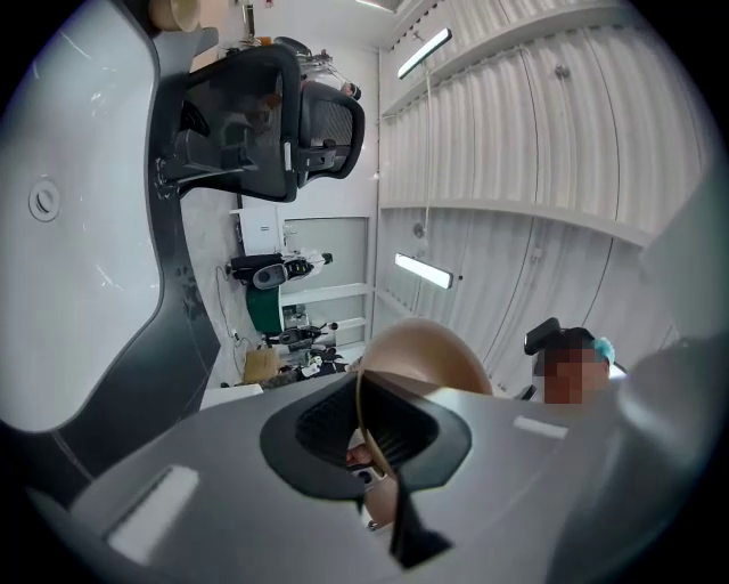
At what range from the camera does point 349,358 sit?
4804 mm

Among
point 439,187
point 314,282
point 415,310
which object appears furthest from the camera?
point 314,282

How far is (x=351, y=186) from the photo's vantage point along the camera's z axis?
10.203 ft

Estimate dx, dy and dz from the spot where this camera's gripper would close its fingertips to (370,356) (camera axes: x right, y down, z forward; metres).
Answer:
(0.000, -0.002, 0.013)

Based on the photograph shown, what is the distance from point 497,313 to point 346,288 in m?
3.067

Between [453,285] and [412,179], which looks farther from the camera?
[412,179]

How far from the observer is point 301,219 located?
3.092 meters

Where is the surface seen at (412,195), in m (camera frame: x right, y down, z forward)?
(0.862, -1.498, 2.521)

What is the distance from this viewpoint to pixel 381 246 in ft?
12.280

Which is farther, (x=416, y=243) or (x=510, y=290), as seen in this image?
(x=416, y=243)

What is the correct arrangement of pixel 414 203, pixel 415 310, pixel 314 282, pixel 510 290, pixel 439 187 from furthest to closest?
pixel 314 282
pixel 415 310
pixel 414 203
pixel 439 187
pixel 510 290

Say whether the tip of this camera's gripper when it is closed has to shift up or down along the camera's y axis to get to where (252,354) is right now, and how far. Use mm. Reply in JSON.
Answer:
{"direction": "down", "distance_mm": 945}

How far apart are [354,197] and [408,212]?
1170mm

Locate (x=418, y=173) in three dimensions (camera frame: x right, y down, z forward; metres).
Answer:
(0.909, -1.763, 2.291)

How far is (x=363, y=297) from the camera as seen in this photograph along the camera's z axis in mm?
4336

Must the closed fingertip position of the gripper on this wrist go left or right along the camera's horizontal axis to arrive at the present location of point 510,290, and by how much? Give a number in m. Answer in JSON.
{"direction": "right", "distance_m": 1.518}

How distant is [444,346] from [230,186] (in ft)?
2.529

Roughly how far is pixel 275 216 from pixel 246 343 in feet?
6.688

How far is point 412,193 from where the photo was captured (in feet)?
8.246

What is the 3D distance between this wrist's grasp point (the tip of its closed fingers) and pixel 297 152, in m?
0.490

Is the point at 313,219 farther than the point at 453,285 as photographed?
Yes

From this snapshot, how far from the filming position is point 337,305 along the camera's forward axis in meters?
4.145

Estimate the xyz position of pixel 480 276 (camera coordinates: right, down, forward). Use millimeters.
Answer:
(1386, -130, 1738)

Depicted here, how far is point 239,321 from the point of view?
220.3 cm

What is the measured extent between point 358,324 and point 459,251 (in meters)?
3.186

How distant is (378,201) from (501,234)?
8.657ft

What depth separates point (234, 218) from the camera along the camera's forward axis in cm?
223.3
